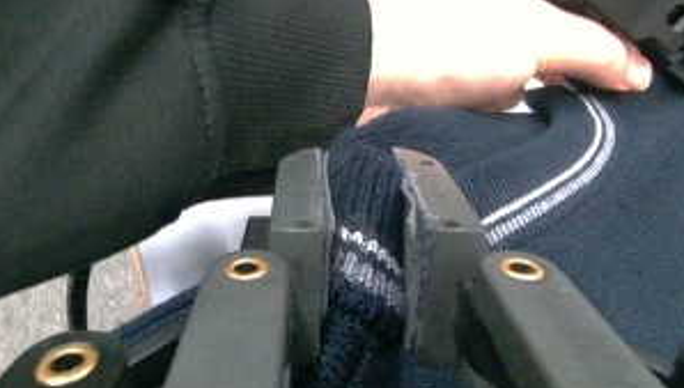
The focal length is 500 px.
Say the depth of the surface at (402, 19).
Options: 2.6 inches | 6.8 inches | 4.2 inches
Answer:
6.8 inches
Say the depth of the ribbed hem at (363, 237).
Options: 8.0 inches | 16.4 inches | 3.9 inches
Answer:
3.9 inches
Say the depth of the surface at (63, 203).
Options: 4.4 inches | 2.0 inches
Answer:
4.4 inches
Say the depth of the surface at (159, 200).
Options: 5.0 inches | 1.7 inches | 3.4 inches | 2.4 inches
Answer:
5.0 inches
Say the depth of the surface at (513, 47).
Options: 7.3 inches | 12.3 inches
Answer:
7.3 inches
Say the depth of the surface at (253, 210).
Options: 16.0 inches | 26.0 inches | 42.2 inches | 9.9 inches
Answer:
9.9 inches
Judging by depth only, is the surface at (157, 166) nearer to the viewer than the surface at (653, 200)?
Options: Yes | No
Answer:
Yes
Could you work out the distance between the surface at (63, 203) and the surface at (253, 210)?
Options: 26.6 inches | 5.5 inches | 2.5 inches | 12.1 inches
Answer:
5.5 inches
